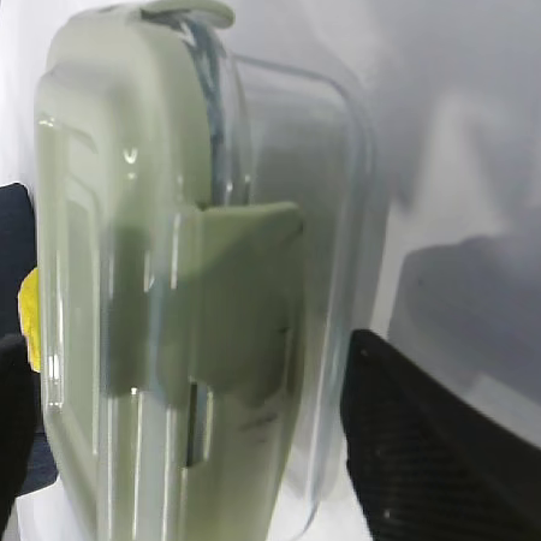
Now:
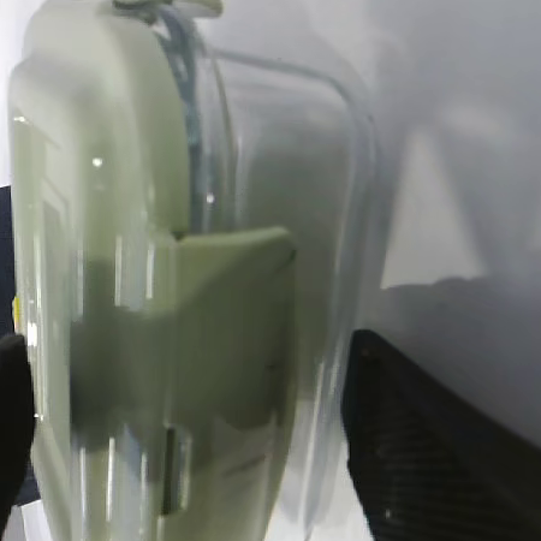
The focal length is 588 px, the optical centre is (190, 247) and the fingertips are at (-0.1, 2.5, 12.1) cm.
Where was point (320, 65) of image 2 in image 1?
[322, 69]
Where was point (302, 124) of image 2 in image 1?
[306, 120]
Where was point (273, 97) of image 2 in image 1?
[281, 97]
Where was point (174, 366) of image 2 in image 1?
[200, 320]
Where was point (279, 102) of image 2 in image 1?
[286, 101]
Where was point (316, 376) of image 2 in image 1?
[319, 363]
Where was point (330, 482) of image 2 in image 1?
[334, 462]
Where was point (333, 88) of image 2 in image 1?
[334, 88]
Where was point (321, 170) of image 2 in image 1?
[323, 161]
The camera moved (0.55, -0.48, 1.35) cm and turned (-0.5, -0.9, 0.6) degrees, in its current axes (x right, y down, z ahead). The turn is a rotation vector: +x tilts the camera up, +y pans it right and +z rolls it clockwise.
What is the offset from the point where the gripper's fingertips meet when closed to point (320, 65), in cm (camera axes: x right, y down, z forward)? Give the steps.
Match in image 1: (322, 69)
Lens distortion: small
Corrected for the turn = (322, 69) rotated by (0.5, 0.9, -0.6) degrees = (330, 61)
Shift in x = 330 - 320 = 10 px
Pixels from centre = 330 - 190 = 140 px
Depth = (focal length * move right - pixels from centre * move ahead) / shift = (588 * 0.55 - 140 * 1.35) / 10 = (323.4 - 189) / 10 = 134.4 / 10 = 13.4 cm
Right of the camera = (x - centre x) * depth / focal length = (320 - 190) * 13.4 / 588 = 3.0 cm
Down from the camera = (y - centre y) * depth / focal length = (65 - 247) * 13.4 / 588 = -4.1 cm
Offset = (right, down, depth) - fingertips = (3.0, -4.1, 13.4) - (-0.1, 2.5, 12.1) = (3.1, -6.6, 1.3) cm
Would the fingertips close on that exact spot? no
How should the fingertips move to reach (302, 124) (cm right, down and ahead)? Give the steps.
Match in image 1: (306, 120)
Lens distortion: small
Corrected for the turn = (306, 120) rotated by (0.5, 0.9, -0.6) degrees = (314, 113)
Shift in x = 314 - 302 = 12 px
Pixels from centre = 314 - 190 = 124 px
Depth = (focal length * move right - pixels from centre * move ahead) / shift = (588 * 0.55 - 124 * 1.35) / 12 = (323.4 - 167.4) / 12 = 156 / 12 = 13.0 cm
Right of the camera = (x - centre x) * depth / focal length = (302 - 190) * 13.0 / 588 = 2.5 cm
Down from the camera = (y - centre y) * depth / focal length = (124 - 247) * 13.0 / 588 = -2.7 cm
Offset = (right, down, depth) - fingertips = (2.5, -2.7, 13.0) - (-0.1, 2.5, 12.1) = (2.6, -5.2, 0.9) cm
Would the fingertips close on that exact spot? no
